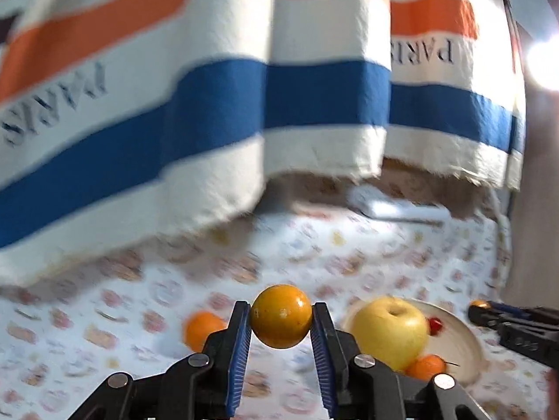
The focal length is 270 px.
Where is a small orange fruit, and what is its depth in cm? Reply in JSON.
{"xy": [282, 314], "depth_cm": 10.6}
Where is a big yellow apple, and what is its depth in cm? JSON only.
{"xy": [389, 330], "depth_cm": 22.6}
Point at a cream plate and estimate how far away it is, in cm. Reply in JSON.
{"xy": [458, 345], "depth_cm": 28.6}
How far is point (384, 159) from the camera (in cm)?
46.2
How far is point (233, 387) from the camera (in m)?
0.073
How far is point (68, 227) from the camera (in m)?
0.188
